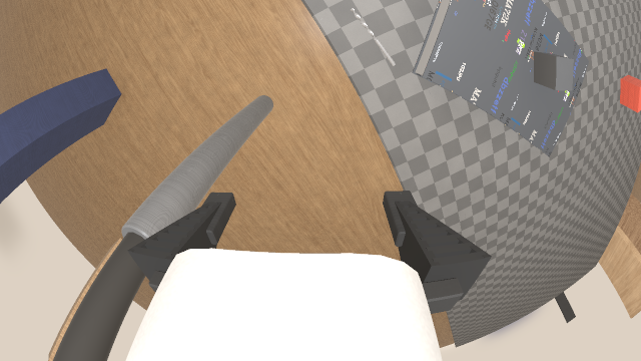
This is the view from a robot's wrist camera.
am I lined up on the drill bit to within 3 centimetres
No
Estimate the left/right move needed to align the gripper with point (484, 195).
20.0 centimetres to the right to line up with point (484, 195).
I need to know whether the book is less than 9.3 centimetres from the hand's fingertips.
No
Please find the distance between the block at (552, 71) and the gripper's fingertips.
The block at (552, 71) is 21.8 centimetres away.
Starting from the current fingertip position, how should the arm move in the gripper frame to reach point (451, 220)?
Move the gripper 16.4 centimetres to the right, 11.9 centimetres down and 11.9 centimetres forward.
Can you tell me how I should move the hand, sideways, vertically and forward or back, to get to point (430, 39)?
It needs 9.0 centimetres to the right, 7.3 centimetres up and 11.1 centimetres forward.
